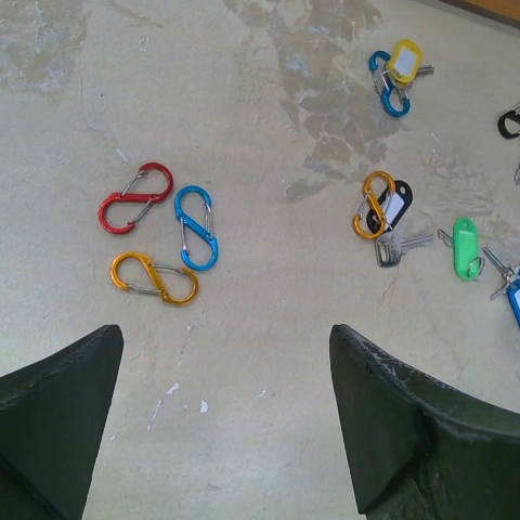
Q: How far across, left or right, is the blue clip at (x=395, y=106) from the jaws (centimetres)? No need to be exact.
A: Right by 12 cm
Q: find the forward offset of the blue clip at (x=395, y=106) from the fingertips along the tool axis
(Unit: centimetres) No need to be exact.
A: 22 cm
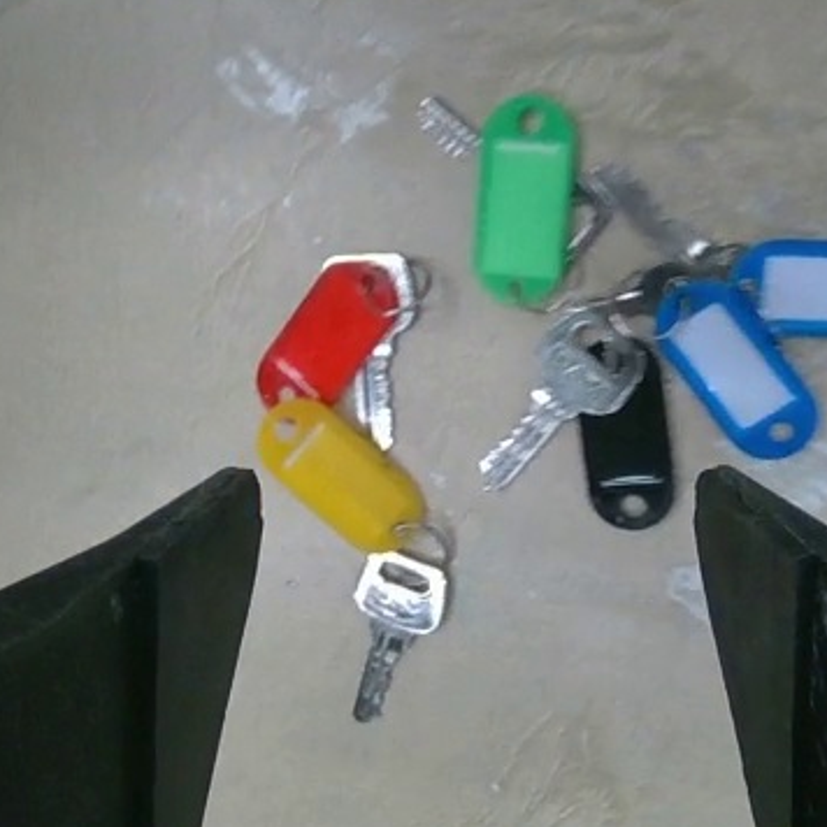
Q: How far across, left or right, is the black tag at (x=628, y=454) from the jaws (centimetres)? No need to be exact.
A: Right by 4 cm
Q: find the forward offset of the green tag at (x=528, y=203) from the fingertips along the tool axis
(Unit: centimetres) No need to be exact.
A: 9 cm
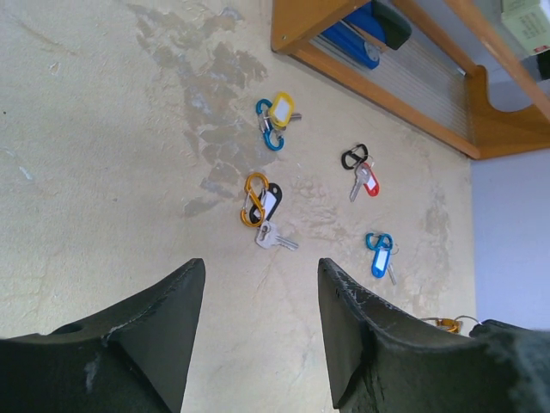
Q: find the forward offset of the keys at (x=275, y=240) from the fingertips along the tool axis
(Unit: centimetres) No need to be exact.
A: 12 cm
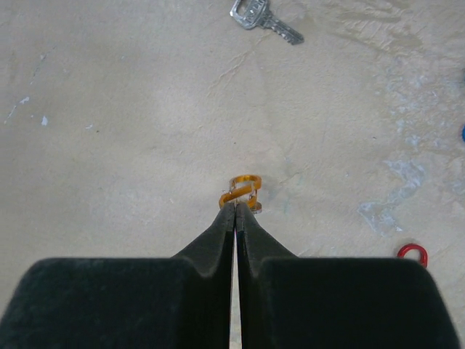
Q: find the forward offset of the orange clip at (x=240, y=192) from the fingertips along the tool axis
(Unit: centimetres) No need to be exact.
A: 3 cm
